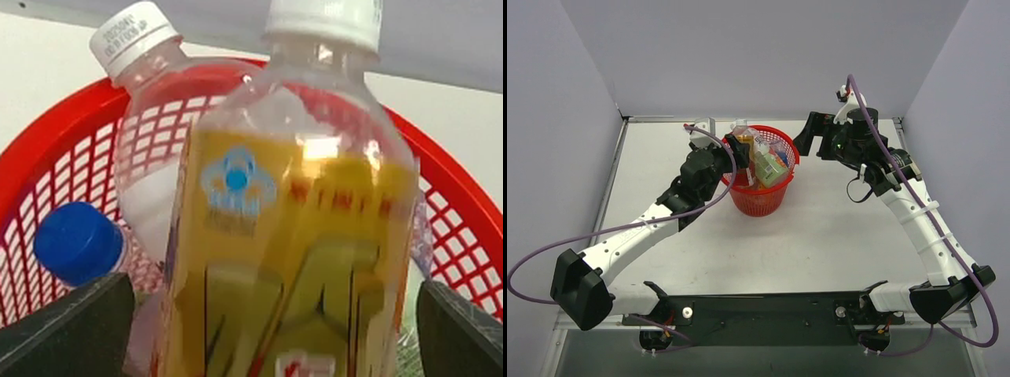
Q1. Does the end effector need a leftward or rightward shift to align with the blue cap at (82, 243)?
A1. Left

